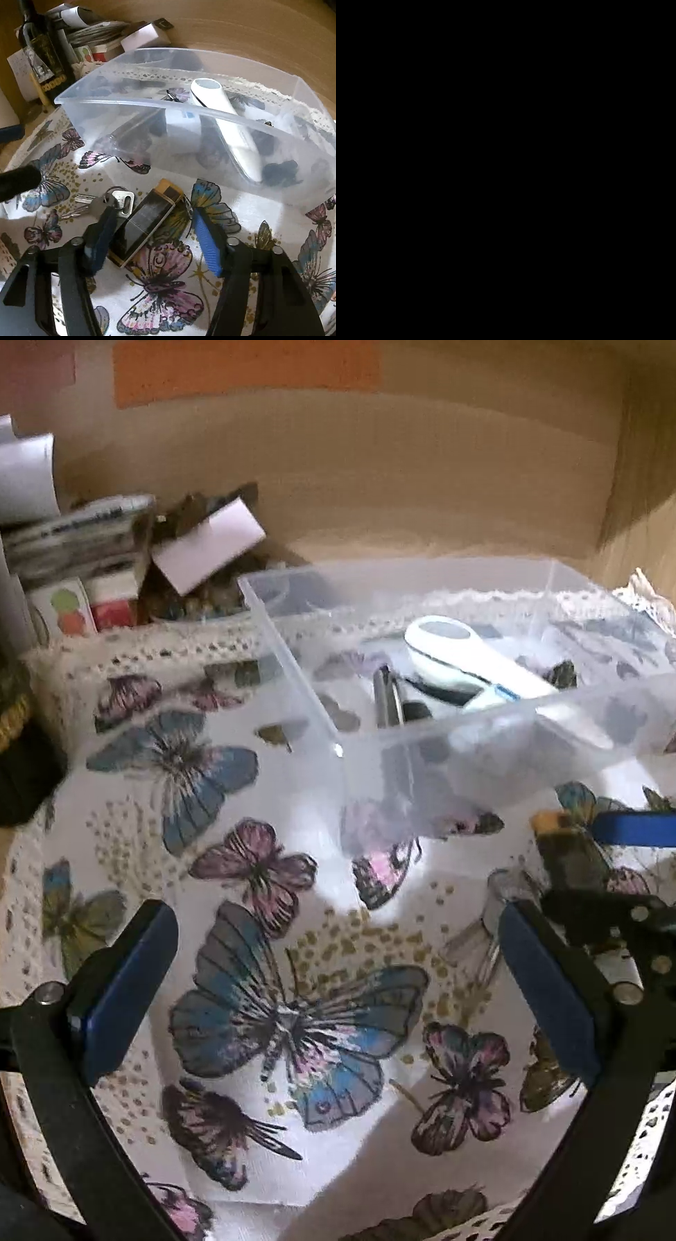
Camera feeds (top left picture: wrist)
Measured point to point, the butterfly cloth seen at (171, 284) and the point at (224, 163) are 95mm apart.
From the viewpoint of this photo, the butterfly cloth seen at (171, 284) is 91mm away.
The camera sees the point at (106, 247) at a depth of 81mm.
The vector from the point at (241, 143) to the point at (63, 239) has a length of 159mm.
The point at (224, 163) appears at a camera distance of 109mm.
Between the point at (278, 83) and the point at (78, 107), the distance is 247mm.
